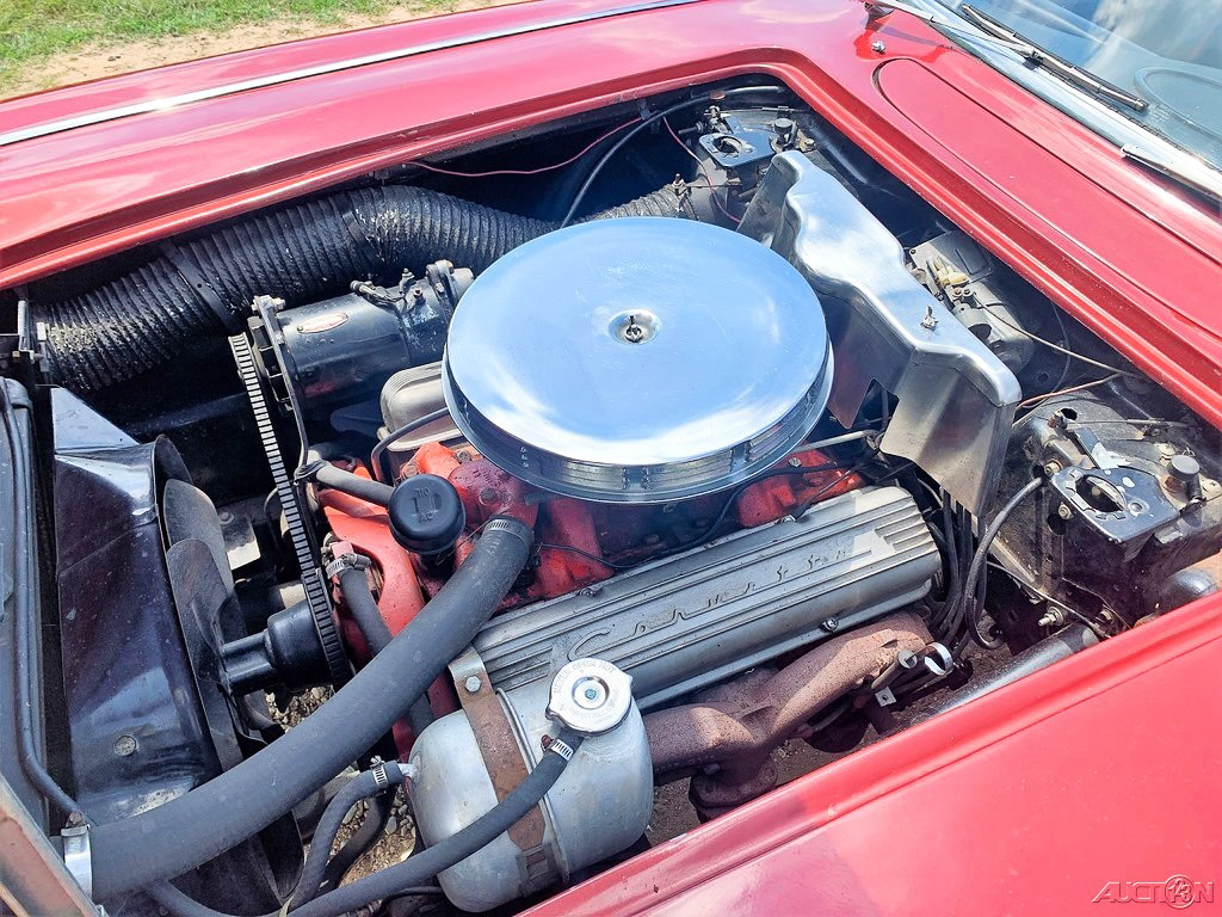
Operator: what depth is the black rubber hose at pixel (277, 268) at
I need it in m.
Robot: 1.296m
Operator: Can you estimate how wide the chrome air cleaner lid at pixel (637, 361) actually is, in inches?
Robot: 13.4in
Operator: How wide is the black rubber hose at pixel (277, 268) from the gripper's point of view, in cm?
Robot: 9.8cm
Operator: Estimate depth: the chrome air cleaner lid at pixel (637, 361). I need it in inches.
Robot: 41.5in
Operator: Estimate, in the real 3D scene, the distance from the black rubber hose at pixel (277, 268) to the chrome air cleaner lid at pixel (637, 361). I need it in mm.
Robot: 467mm
